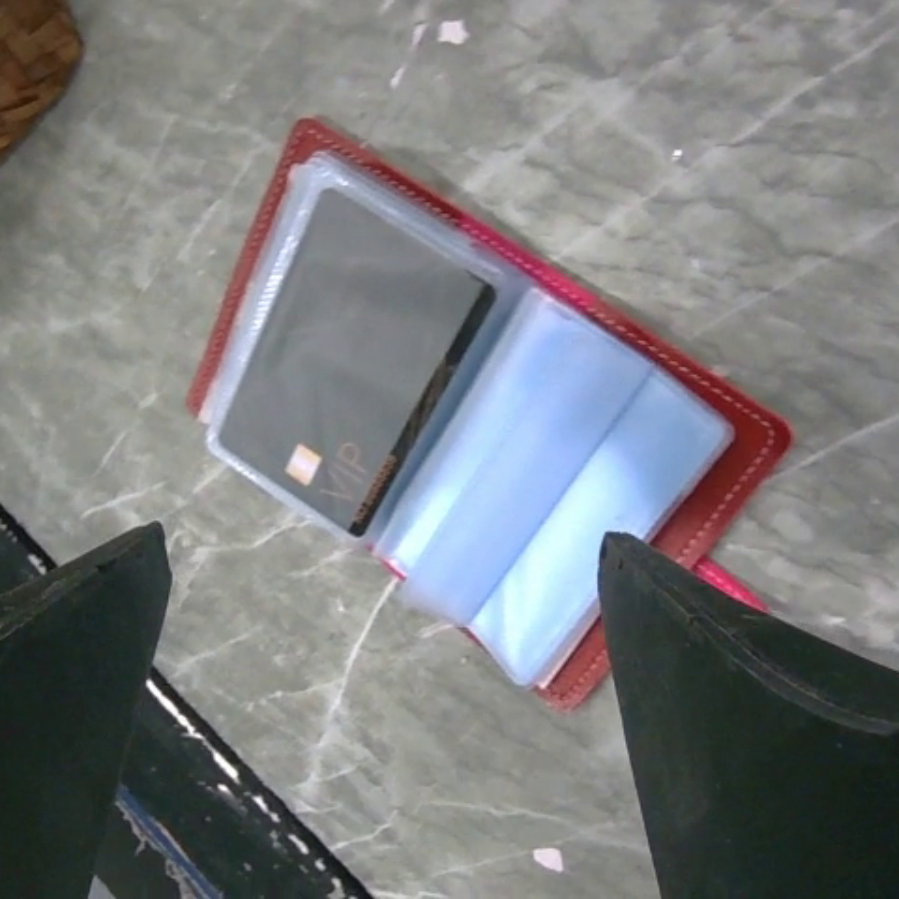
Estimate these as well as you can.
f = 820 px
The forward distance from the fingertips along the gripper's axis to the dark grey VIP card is 8.4 cm.
